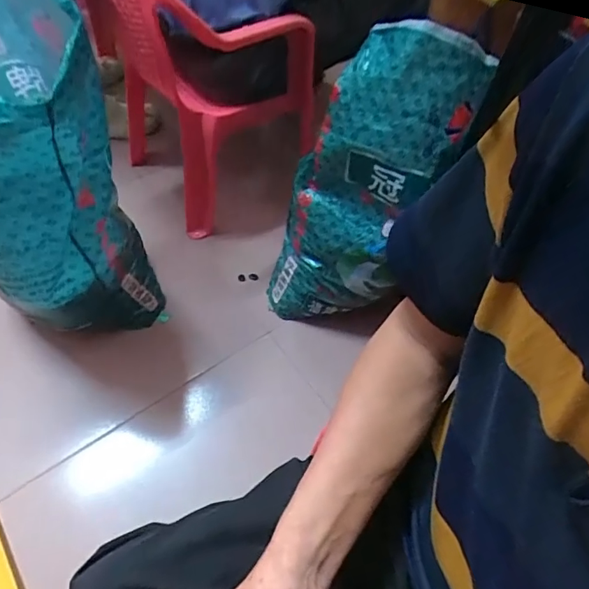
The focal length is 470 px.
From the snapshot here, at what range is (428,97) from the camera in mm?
706

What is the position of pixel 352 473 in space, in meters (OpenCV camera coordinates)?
(0.046, 0.142, 0.374)

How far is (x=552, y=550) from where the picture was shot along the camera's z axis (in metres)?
0.294

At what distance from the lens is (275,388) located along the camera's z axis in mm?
955

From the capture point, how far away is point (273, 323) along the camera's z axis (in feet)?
3.841

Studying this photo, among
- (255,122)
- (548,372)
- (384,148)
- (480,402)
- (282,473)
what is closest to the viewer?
(548,372)

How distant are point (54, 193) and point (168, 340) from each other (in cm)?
48.1

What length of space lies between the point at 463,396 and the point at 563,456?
77mm

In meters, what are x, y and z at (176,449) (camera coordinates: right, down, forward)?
(-0.224, 0.296, 0.898)

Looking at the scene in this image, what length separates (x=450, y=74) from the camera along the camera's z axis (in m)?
0.696

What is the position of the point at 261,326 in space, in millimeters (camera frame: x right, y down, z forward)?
(-83, 80, 1168)

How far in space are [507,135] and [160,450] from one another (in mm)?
817

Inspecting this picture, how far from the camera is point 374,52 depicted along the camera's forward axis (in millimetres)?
732

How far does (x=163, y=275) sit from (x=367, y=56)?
59.9 cm

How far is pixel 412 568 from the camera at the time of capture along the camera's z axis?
1.386 ft

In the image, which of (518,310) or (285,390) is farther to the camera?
(285,390)

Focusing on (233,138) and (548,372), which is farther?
(233,138)

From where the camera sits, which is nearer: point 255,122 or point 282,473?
point 282,473

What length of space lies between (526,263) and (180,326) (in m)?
0.905

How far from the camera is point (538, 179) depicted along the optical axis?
0.255 m

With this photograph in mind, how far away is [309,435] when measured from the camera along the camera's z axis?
930mm

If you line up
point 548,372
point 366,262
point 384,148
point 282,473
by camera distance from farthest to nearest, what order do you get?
1. point 366,262
2. point 384,148
3. point 282,473
4. point 548,372

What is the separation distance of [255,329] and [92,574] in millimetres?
758
